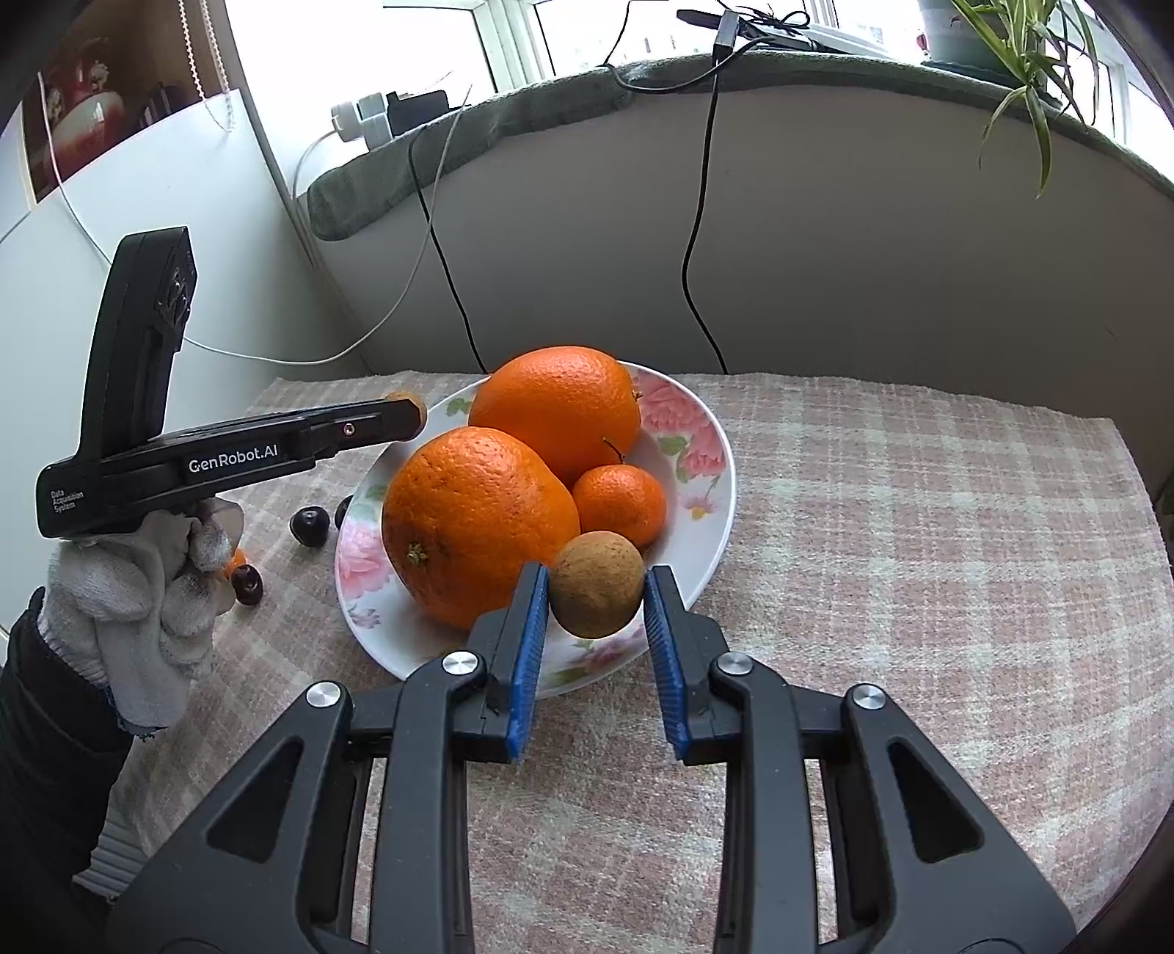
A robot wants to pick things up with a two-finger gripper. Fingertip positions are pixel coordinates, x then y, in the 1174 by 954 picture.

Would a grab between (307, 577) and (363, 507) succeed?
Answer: No

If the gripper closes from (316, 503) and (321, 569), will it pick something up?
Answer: Yes

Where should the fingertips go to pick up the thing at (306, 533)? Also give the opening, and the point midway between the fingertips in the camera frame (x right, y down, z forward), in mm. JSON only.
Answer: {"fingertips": [[281, 549], [356, 513]], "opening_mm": 63, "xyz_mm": [-167, 42, 237]}

